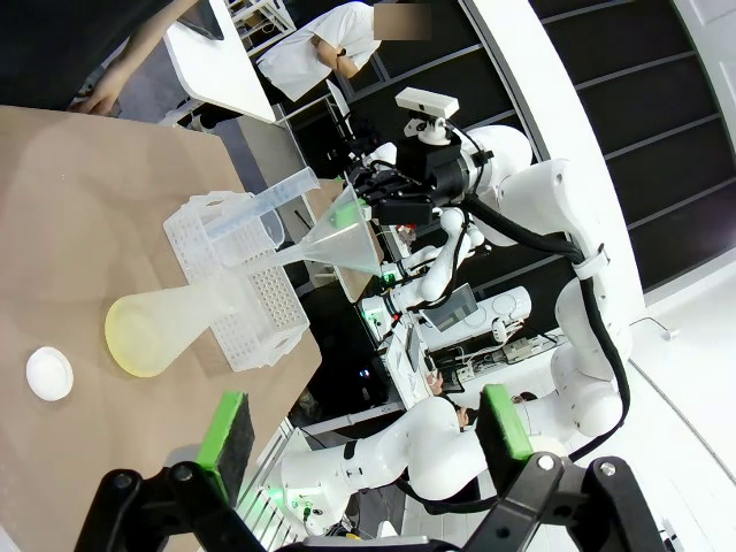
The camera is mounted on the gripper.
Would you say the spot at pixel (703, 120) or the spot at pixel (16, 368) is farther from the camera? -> the spot at pixel (703, 120)
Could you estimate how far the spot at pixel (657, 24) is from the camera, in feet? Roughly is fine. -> 11 ft
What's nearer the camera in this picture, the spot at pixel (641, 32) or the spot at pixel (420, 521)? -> the spot at pixel (420, 521)
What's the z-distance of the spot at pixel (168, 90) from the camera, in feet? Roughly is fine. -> 8 ft
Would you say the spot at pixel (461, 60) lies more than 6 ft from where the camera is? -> yes
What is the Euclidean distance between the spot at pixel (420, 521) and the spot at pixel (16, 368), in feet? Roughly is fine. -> 11 ft
